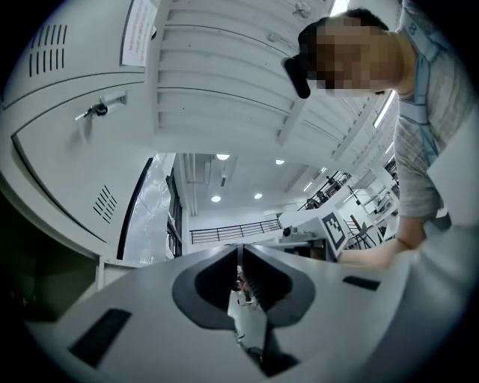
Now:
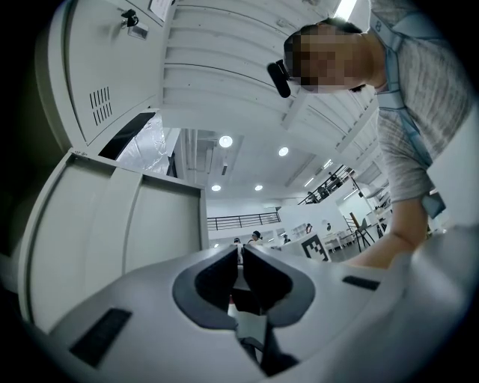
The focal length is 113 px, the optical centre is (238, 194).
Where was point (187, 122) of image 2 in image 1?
[183, 147]
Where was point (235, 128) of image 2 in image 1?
[231, 148]
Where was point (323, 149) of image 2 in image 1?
[319, 159]
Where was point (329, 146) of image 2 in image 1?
[325, 155]
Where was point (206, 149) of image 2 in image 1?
[205, 162]
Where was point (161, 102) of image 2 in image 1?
[157, 128]
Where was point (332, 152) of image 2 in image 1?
[328, 161]
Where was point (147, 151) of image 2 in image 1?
[150, 197]
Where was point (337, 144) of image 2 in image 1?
[332, 152]
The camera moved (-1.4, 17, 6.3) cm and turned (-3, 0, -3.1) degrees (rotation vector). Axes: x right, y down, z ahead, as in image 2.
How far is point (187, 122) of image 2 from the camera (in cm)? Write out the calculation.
Match in image 1: (183, 147)
Lens distortion: too large to triangulate
Depth: about 130.7 cm
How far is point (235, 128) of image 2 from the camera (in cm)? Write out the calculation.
Match in image 1: (231, 148)
Lens distortion: too large to triangulate
Depth: about 152.8 cm
